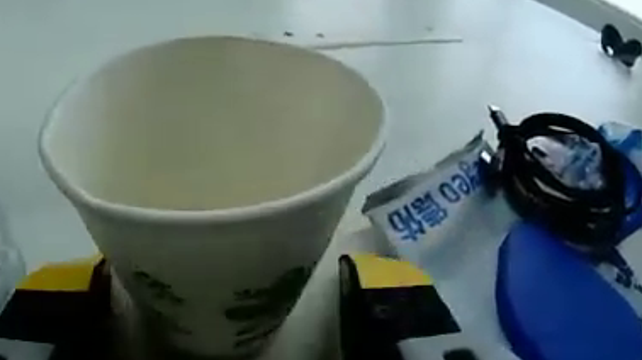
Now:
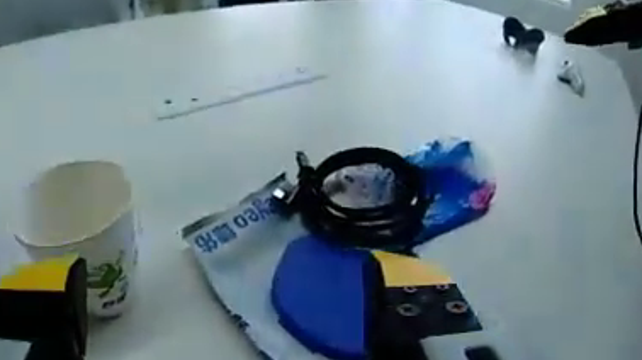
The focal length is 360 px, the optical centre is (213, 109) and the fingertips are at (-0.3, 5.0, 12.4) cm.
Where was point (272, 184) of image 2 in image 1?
[473, 144]
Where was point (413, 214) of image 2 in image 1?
[619, 206]
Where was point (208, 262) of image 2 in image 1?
[412, 254]
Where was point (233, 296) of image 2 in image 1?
[457, 307]
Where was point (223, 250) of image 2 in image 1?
[433, 236]
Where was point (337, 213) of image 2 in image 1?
[556, 193]
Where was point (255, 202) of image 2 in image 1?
[462, 167]
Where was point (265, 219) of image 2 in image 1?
[474, 193]
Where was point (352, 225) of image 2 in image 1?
[584, 210]
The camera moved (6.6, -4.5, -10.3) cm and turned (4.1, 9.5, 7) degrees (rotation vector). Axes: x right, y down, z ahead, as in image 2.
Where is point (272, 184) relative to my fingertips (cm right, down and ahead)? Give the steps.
In image 1: (473, 144)
Lens distortion: too large to triangulate
Depth ≈ 27.6 cm
Right of the camera ≈ 4.6 cm
Down from the camera ≈ 5.9 cm
From the fingertips = (right, down, depth) − fingertips = (4.6, 5.9, 27.6) − (-0.3, 5.0, 12.4) = (4.9, 0.9, 15.2) cm
Between the fingers? no
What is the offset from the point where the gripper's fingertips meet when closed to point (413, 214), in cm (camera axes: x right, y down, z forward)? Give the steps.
In image 1: (619, 206)
Lens distortion: too large to triangulate
Depth ≈ 23.0 cm
Right of the camera ≈ 14.8 cm
Down from the camera ≈ 7.8 cm
From the fingertips = (right, down, depth) − fingertips = (14.8, 7.8, 23.0) − (-0.3, 5.0, 12.4) = (15.1, 2.8, 10.6) cm
Between the fingers? no
